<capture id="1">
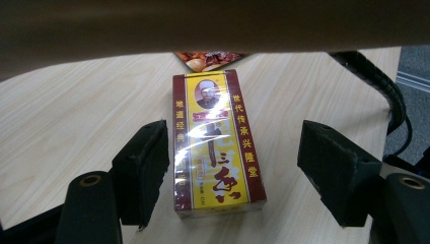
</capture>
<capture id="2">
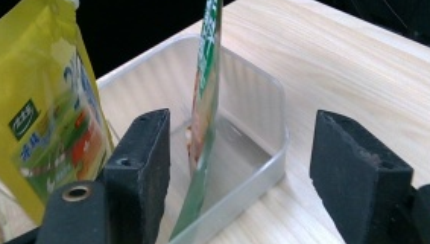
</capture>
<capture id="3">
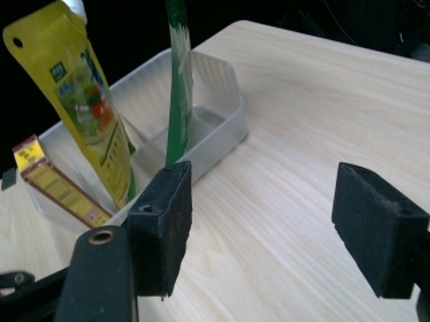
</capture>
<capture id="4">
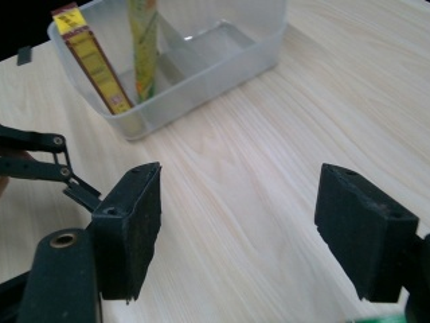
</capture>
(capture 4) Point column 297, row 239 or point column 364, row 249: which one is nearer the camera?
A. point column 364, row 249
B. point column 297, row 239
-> A
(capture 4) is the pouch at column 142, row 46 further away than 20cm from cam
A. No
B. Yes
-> B
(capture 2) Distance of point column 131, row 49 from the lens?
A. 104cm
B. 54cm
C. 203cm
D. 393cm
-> A
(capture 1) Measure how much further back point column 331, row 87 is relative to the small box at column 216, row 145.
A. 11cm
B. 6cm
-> B
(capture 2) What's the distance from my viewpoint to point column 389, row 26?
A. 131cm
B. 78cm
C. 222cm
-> A
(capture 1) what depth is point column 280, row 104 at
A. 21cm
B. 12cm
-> A
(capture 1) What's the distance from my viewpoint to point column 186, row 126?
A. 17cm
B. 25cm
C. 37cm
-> A
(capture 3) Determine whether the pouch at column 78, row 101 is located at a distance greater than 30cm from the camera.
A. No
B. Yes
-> A
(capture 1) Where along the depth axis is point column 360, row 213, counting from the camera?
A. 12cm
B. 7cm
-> B
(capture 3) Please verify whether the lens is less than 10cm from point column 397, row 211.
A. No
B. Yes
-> B
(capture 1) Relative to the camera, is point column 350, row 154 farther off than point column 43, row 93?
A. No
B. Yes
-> A
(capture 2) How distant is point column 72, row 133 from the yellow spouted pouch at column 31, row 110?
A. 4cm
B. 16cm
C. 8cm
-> A
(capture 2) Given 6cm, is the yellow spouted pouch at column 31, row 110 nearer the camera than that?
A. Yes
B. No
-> B
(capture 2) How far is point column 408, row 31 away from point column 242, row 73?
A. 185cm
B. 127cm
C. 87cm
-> B
